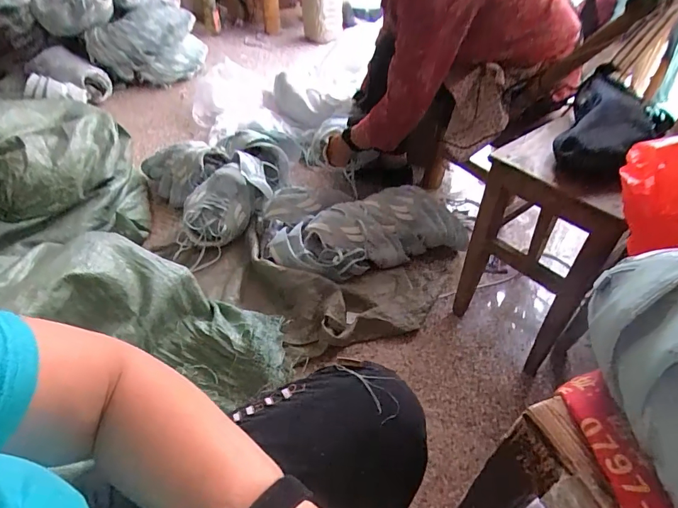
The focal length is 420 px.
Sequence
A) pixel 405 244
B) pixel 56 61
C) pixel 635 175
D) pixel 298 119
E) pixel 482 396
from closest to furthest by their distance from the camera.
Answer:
1. pixel 635 175
2. pixel 482 396
3. pixel 405 244
4. pixel 298 119
5. pixel 56 61

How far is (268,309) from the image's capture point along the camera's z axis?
1043 millimetres

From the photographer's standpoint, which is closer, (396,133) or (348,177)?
(396,133)

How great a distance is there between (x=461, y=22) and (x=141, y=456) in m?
0.965

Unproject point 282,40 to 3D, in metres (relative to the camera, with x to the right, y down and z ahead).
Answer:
(-0.340, -1.274, 2.523)

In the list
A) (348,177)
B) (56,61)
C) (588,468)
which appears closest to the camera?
(588,468)

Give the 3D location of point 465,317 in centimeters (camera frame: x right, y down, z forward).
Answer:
(29.8, 15.1, 99.8)

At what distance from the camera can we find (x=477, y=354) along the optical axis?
3.040ft

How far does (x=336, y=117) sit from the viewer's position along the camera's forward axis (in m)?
1.232

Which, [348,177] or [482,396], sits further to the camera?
[348,177]

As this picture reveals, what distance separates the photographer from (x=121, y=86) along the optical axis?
182.2 cm

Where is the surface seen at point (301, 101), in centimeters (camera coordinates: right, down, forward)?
(-13.9, -56.6, 156.9)

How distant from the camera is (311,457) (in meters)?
0.397

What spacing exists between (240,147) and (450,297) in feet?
2.490

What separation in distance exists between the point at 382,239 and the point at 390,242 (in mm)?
22

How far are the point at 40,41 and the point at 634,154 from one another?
90.37 inches

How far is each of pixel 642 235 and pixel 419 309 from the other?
1.900 ft

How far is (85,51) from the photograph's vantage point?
172.9 centimetres

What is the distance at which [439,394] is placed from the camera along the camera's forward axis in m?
0.856

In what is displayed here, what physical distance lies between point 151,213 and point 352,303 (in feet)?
2.254

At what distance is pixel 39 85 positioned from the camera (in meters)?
1.502

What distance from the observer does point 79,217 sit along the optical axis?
1.104m

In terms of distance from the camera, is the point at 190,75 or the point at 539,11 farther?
the point at 190,75
